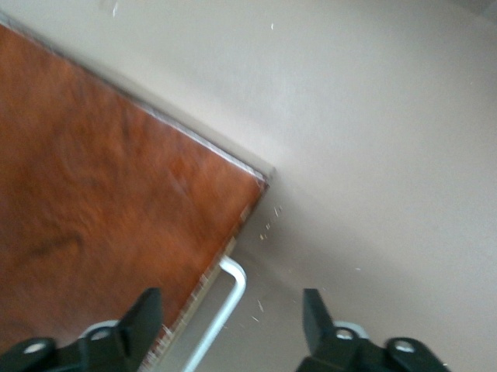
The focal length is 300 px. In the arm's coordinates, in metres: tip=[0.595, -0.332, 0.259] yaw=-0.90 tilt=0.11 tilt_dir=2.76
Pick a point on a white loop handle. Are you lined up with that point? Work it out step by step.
White loop handle: pixel (221, 310)
Spot straight below the gripper: (261, 206)
Gap right in the picture ≈ -0.062 m
Gap up in the picture ≈ -0.158 m
Picture right, in the arm's axes = (cos(yaw), sin(yaw)) = (cos(-0.90), sin(-0.90)) = (0.622, -0.783)
Picture up, in the arm's axes = (-sin(yaw), cos(yaw)) = (0.783, 0.622)
Move = gap right × picture right + gap up × picture up = -0.062 × (0.622, -0.783) + (-0.158) × (0.783, 0.622) = (-0.162, -0.050) m
Target = tip + move = (0.595, -0.332) + (-0.162, -0.050) = (0.433, -0.382) m
Length of the move = √((-0.162)² + (-0.050)²) = 0.170 m
Lined up (within 0.02 m)? 0.170 ≥ 0.02, so no
